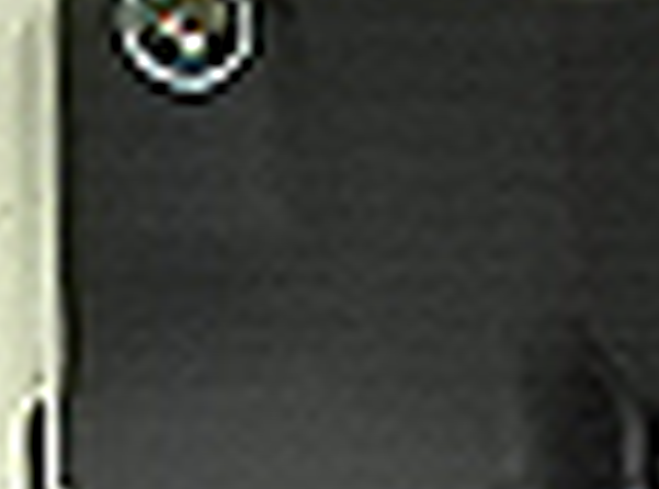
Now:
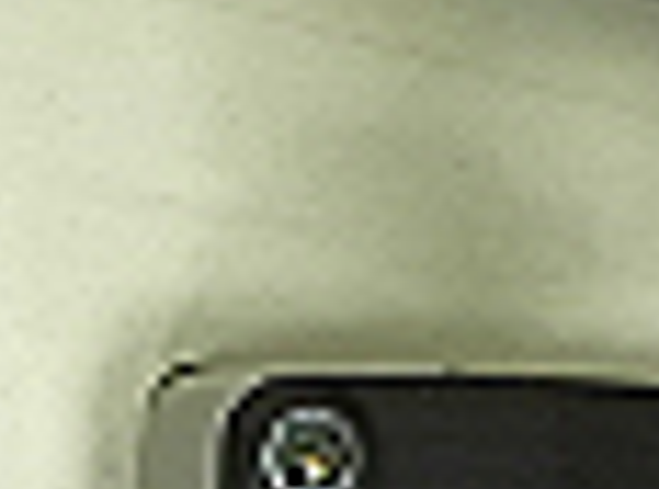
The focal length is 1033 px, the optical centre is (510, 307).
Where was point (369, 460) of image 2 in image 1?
[273, 31]
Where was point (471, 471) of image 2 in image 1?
[424, 56]
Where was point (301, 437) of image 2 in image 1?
out of view
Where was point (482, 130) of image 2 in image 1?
out of view
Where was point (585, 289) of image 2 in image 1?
out of view
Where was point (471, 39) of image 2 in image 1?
out of view
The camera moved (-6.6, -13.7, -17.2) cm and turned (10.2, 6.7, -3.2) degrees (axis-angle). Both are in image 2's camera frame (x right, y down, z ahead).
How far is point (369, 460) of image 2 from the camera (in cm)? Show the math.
Match in image 1: (273, 31)
Lens distortion: small
With the camera's turn undone = (273, 31) rotated by (-10.2, -6.7, 3.2) degrees = (162, 199)
Disparity in y = 199 - 460 = -261 px
Pixels from centre = 199 - 307 = -108 px
Depth = (focal length × move down - pixels from centre × move ahead) / disparity = (1033 × (-13.7) - (-108) × (-17.2)) / (-261) = (-14152.1 - 1857.6) / (-261) = -16009.7 / (-261) = 61.3 cm
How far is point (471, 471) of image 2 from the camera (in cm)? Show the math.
Match in image 1: (424, 56)
Lens distortion: small
With the camera's turn undone = (424, 56) rotated by (-10.2, -6.7, 3.2) degrees = (313, 235)
Disparity in y = 235 - 471 = -236 px
Pixels from centre = 235 - 307 = -72 px
Depth = (focal length × move down - pixels from centre × move ahead) / disparity = (1033 × (-13.7) - (-72) × (-17.2)) / (-236) = (-14152.1 - 1238.4) / (-236) = -15390.5 / (-236) = 65.2 cm
